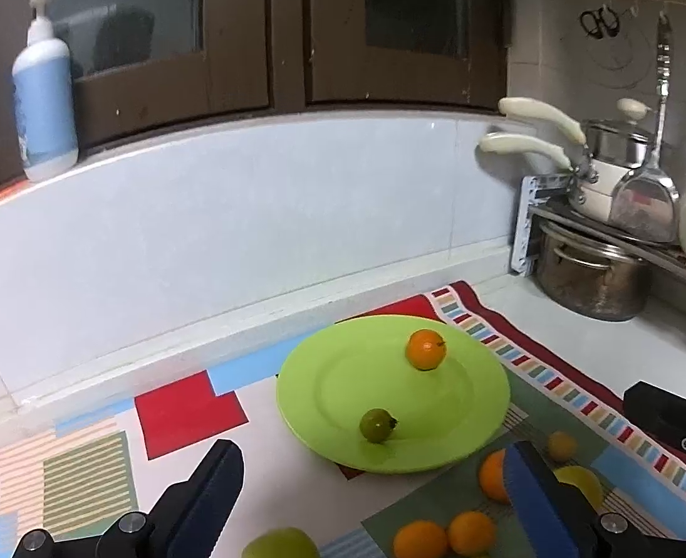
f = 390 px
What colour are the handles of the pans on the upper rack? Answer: Cream or off-white
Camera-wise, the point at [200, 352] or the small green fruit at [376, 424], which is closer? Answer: the small green fruit at [376, 424]
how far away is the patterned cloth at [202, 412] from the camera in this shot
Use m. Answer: around 0.344 m
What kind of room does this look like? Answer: A kitchen
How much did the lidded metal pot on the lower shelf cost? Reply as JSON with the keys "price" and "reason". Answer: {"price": null, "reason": "The photo does not show what the pot cost, so I can't tell."}
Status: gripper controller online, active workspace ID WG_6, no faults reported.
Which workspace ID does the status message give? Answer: The status message gives the workspace ID as WG_6.
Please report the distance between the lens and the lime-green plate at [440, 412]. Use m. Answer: around 0.326 m
